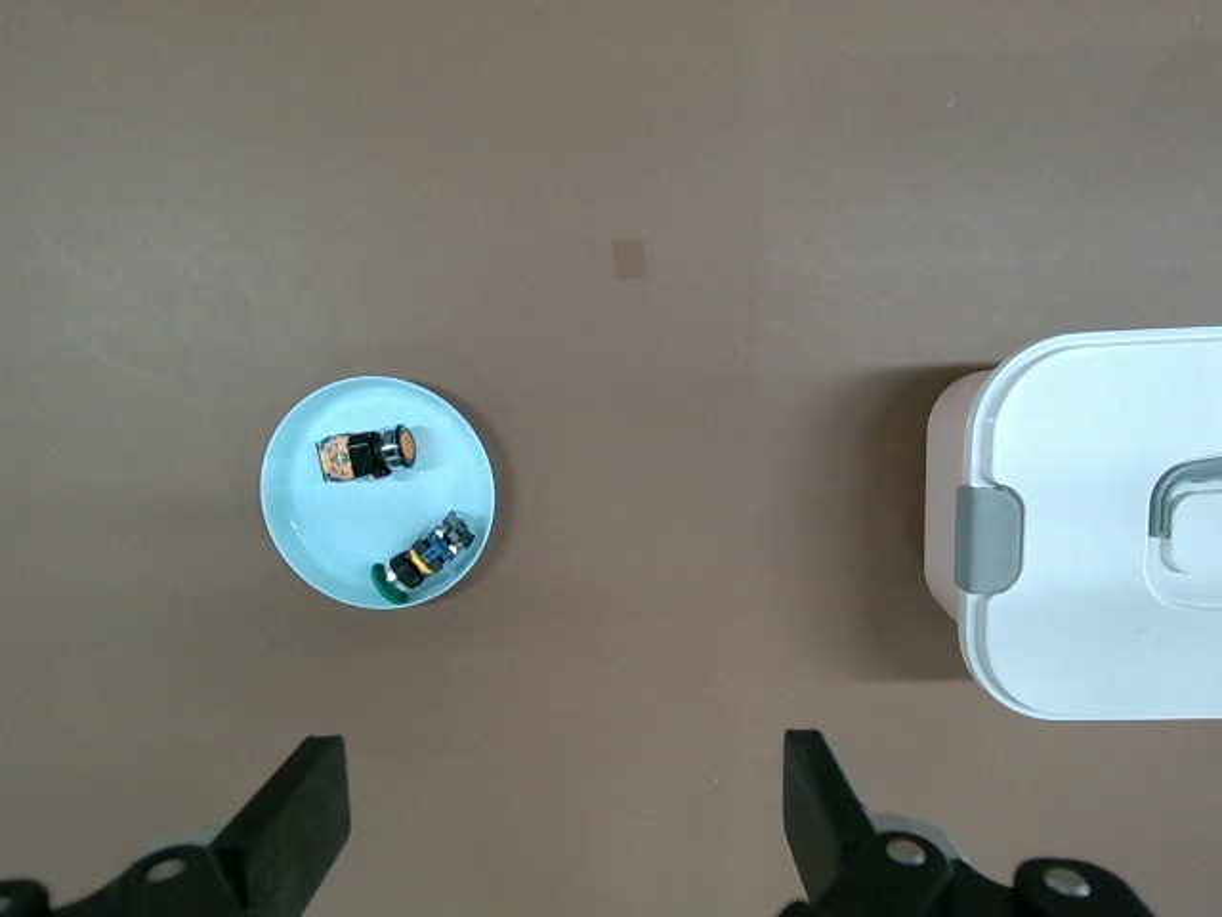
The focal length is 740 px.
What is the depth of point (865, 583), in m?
0.59
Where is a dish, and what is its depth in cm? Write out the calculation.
Location: (316, 526)
Opposite edges: (260, 493), (495, 493)
Span in the image = 495 − 260 = 235 px
Actual span ≈ 18.6 cm
Distance from the camera = focal length × actual span ÷ span in the image = 740 × 18.6 ÷ 235 = 58.6 cm
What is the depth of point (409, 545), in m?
0.60
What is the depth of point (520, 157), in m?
0.56
